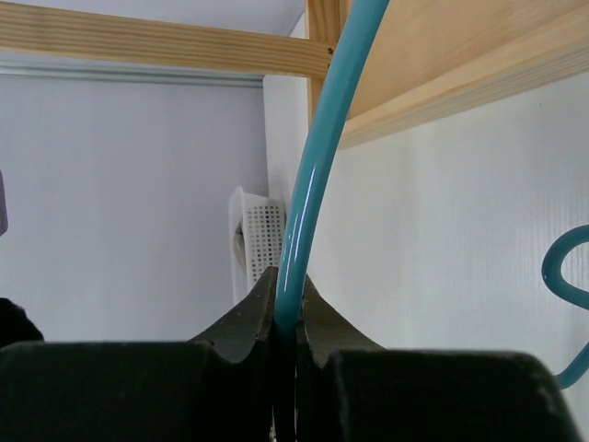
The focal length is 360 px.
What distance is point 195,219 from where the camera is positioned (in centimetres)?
101.8

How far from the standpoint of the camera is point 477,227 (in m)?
0.295

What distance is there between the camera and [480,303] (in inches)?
11.66

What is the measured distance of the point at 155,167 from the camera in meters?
0.983

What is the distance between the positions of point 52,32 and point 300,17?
47.4cm

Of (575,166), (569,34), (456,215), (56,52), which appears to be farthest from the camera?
(56,52)

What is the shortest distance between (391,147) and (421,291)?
0.530 ft

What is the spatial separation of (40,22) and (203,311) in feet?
2.606

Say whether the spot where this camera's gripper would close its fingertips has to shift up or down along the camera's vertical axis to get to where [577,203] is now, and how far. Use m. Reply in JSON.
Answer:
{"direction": "up", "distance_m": 0.032}

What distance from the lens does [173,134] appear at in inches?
39.14

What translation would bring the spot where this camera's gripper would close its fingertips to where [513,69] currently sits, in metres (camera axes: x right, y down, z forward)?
(0.131, -0.110, 0.058)

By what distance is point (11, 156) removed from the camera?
879mm

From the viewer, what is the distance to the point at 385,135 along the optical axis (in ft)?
1.357

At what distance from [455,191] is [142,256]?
870 mm

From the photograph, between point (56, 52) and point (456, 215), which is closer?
point (456, 215)

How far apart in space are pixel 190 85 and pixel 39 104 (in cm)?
37.6

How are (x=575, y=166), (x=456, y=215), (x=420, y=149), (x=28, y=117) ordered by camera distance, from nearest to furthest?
1. (x=575, y=166)
2. (x=456, y=215)
3. (x=420, y=149)
4. (x=28, y=117)

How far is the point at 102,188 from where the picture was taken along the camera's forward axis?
3.093ft

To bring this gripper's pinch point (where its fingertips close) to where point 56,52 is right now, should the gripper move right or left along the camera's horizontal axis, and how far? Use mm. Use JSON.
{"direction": "left", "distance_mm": 262}

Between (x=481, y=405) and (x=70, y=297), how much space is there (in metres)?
1.087

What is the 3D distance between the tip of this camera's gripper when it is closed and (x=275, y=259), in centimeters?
65.8

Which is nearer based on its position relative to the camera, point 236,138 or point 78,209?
point 78,209

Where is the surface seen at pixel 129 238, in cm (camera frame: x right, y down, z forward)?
(-44.4, 3.7, 96.5)

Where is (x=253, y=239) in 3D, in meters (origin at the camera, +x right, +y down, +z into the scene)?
(-0.088, 0.034, 0.779)

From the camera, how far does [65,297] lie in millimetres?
920

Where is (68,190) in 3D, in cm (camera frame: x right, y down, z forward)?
(-58.0, -8.7, 91.8)

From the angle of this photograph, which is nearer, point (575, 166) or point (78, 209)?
point (575, 166)
